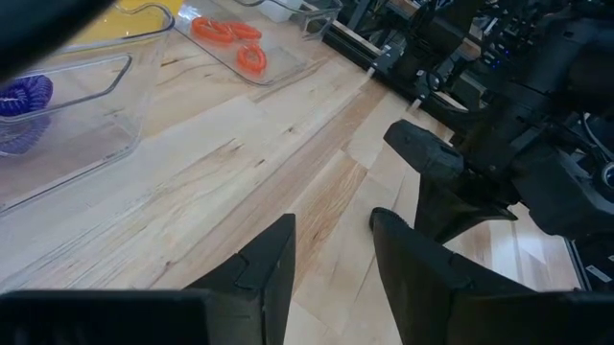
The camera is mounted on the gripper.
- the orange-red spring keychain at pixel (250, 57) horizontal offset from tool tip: left by 0.094m
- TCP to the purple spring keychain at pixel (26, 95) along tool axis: 0.130m
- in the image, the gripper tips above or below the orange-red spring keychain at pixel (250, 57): below
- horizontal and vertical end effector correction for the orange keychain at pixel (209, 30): left by 0.154m; up by 0.101m
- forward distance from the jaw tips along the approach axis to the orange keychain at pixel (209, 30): 0.390m
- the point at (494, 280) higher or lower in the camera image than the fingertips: lower
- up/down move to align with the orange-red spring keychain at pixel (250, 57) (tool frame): up by 0.064m
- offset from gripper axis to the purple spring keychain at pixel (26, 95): left by 0.213m; up by 0.034m
